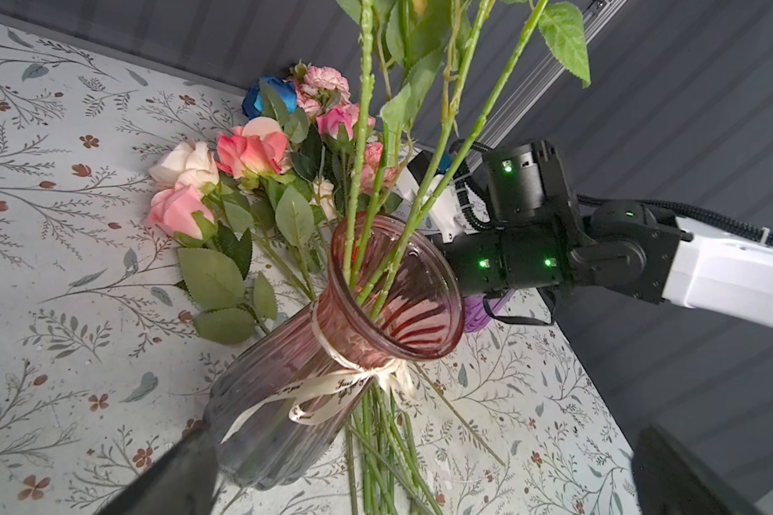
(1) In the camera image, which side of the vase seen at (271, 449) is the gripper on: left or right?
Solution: right
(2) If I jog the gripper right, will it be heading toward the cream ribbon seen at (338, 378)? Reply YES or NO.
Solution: NO
